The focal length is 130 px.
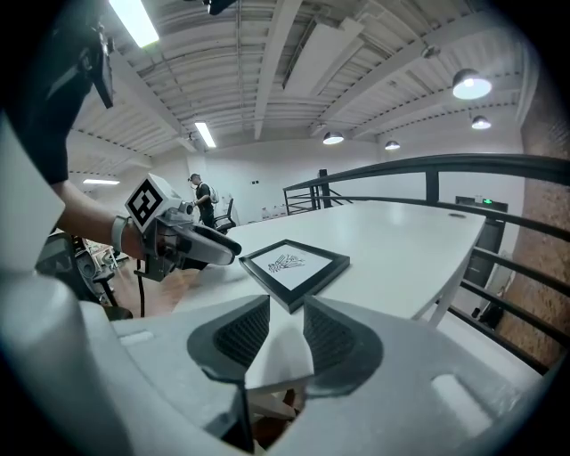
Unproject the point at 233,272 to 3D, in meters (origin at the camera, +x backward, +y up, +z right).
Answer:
(-0.225, -0.079, -0.093)

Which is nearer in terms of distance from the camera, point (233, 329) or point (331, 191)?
point (233, 329)

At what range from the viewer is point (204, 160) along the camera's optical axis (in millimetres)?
3280

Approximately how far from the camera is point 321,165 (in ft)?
13.834

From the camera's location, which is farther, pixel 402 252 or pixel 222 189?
pixel 222 189

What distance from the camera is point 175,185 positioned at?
10.655ft

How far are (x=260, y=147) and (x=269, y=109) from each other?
1.200 m

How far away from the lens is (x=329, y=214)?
1.792 ft

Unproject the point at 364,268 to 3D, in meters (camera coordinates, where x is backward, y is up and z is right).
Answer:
(-0.169, -0.057, 0.110)

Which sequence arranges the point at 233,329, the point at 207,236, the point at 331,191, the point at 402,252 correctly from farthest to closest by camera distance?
the point at 331,191
the point at 207,236
the point at 402,252
the point at 233,329

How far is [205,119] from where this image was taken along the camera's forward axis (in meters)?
2.312

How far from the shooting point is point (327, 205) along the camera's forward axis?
3418 mm

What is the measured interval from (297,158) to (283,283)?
4.503m

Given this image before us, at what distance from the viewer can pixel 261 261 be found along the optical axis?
8.69 inches

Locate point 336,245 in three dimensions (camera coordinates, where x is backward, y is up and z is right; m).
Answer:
(-0.258, -0.034, 0.100)

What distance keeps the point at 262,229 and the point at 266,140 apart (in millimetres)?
4218

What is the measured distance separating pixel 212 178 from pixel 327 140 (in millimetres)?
3318

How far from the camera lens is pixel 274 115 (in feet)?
9.522

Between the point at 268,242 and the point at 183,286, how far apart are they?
1.964 m

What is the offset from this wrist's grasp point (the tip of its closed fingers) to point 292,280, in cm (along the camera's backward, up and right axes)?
(-5.3, -1.1, 1.5)

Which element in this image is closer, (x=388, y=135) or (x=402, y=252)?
(x=402, y=252)

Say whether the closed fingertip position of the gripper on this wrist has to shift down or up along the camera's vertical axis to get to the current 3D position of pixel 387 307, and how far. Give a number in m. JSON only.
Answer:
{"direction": "down", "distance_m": 0.023}

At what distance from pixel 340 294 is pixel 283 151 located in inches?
176.18

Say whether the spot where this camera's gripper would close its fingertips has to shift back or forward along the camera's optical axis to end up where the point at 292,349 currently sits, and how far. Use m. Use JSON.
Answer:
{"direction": "back", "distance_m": 0.021}

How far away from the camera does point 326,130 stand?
3994 mm

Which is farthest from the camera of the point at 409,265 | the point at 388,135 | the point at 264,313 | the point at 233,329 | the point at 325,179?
the point at 388,135

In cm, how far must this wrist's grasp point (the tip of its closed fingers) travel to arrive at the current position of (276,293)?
3.9
